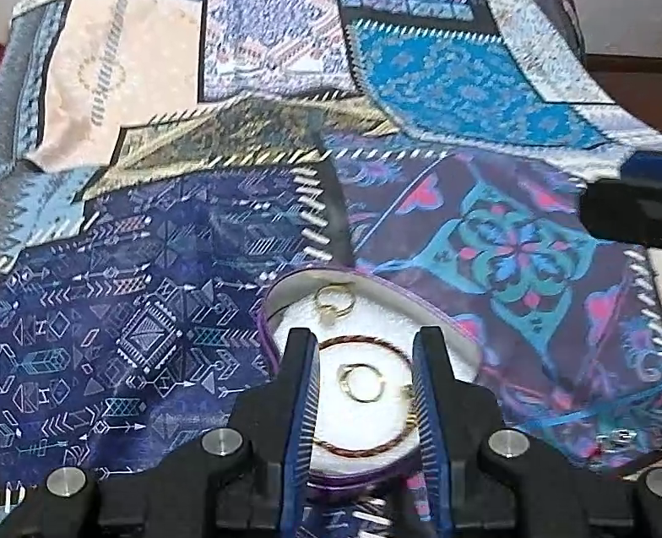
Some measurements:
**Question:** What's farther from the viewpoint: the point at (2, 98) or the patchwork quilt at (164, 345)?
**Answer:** point at (2, 98)

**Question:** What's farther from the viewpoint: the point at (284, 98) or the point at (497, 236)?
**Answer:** point at (284, 98)

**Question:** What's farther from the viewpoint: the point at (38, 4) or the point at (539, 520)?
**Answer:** point at (38, 4)

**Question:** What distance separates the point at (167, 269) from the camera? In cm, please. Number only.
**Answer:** 25

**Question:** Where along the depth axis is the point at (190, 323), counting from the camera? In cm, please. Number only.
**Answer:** 24

